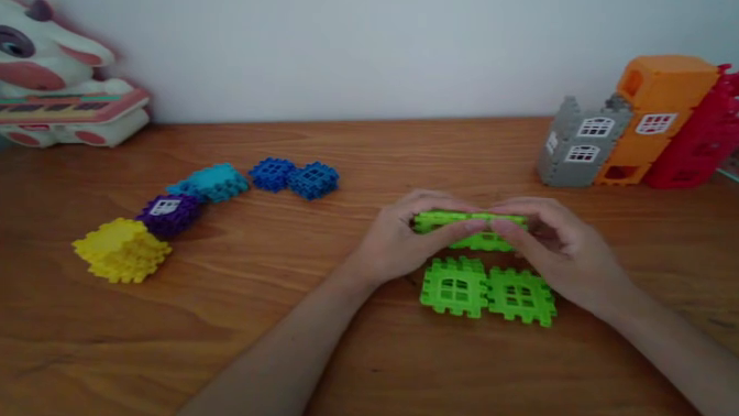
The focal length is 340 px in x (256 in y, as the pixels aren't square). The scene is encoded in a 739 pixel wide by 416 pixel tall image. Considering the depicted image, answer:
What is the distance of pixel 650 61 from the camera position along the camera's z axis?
0.29 metres

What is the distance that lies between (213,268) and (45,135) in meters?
0.49

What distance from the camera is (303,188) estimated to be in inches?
17.50

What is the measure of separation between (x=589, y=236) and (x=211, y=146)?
56.4 centimetres

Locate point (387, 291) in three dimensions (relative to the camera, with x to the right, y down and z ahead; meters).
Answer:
(0.018, 0.101, 0.357)

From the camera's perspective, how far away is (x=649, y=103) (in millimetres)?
304

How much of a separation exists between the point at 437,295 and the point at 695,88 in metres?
0.34

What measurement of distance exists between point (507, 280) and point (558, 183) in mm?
184

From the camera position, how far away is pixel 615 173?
44.6 cm

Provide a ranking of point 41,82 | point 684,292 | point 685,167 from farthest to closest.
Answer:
1. point 41,82
2. point 685,167
3. point 684,292

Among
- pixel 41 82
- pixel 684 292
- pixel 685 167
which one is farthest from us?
pixel 41 82

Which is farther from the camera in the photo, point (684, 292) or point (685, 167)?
point (685, 167)

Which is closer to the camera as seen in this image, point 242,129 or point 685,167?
point 685,167

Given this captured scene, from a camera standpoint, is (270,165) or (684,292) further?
(270,165)

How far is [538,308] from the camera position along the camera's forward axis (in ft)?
1.04

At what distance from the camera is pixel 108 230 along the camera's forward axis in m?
0.36

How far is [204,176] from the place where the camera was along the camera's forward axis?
1.503ft

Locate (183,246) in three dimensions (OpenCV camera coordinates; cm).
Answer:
(-21.9, 5.5, 42.6)

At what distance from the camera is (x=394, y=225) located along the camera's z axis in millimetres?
323

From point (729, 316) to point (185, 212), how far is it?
53.3cm

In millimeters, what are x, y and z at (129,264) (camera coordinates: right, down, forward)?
(-242, 71, 370)

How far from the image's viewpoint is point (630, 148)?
0.36 m

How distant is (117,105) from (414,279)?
58.5 cm
